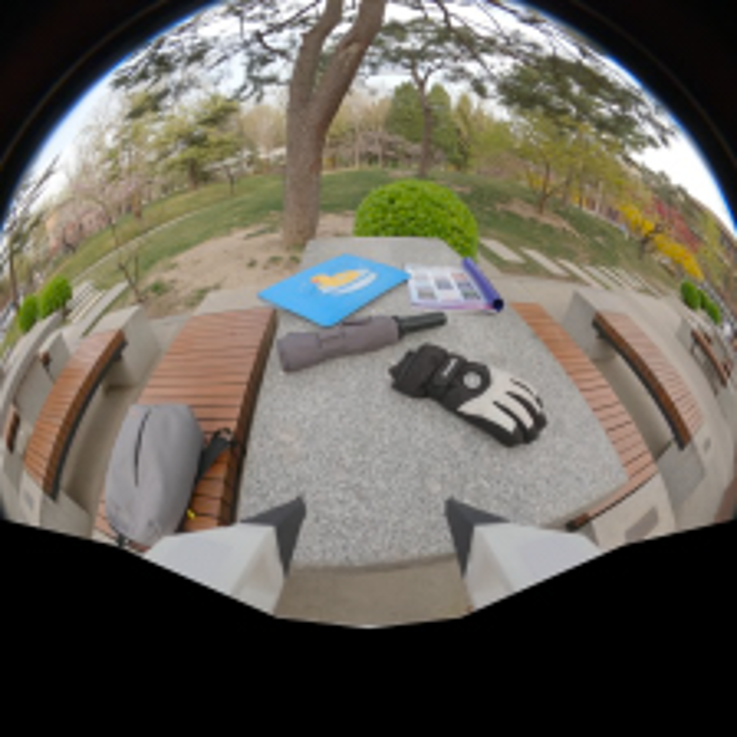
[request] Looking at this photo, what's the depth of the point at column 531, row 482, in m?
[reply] 0.326 m
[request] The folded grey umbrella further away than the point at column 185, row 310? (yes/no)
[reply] no
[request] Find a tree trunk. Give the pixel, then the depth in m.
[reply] column 307, row 149, 2.148 m
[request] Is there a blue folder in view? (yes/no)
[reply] yes
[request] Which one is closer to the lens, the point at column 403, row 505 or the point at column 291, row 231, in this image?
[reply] the point at column 403, row 505
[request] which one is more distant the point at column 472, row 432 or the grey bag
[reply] the grey bag
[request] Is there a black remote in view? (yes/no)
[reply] no
